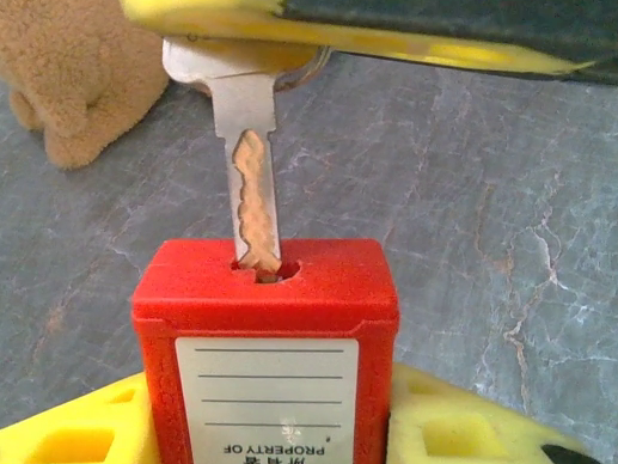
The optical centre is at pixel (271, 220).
Question: Compute the offset of the key from the fingertips (where they meet when closed) in the camera frame, x forward, y left, z up, in mm.
Answer: -19, 4, 44

Question: Could you estimate how far the red padlock is from the gripper's fingertips in each direction? Please give signed x, y, z in mm, where the axes are x forward, y left, z up.
Answer: -24, 2, 15

